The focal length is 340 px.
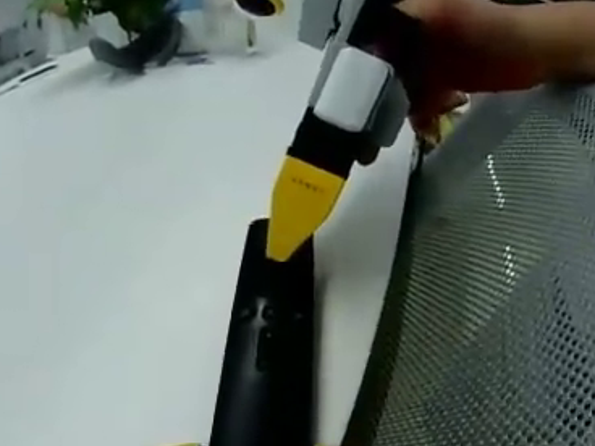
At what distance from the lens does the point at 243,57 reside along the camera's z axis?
565 millimetres

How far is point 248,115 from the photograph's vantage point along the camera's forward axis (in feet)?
1.148

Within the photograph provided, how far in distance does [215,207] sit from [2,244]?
17.5 centimetres

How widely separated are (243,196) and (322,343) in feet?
0.410

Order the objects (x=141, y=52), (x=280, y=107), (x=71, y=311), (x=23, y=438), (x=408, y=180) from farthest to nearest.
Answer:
(x=141, y=52)
(x=280, y=107)
(x=408, y=180)
(x=71, y=311)
(x=23, y=438)

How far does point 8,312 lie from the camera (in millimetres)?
148

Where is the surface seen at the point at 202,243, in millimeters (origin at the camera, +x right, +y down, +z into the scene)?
(-57, 12, 200)

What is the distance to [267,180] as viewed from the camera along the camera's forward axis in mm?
256

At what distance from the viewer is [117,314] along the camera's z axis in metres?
0.157

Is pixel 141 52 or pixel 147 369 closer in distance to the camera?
pixel 147 369

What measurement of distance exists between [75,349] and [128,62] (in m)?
0.507

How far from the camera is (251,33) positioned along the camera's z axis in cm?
58.6

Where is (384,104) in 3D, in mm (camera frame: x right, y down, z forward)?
(37, -51, 136)

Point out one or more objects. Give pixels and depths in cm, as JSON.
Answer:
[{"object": "white table", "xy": [20, 298], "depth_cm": 15.7}, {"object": "long black remote control", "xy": [269, 346], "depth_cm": 12.5}]

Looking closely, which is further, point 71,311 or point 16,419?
point 71,311

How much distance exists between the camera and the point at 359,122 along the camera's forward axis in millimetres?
127

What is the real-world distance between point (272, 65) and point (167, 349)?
1.633 feet

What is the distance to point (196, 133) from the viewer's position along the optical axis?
0.315 metres
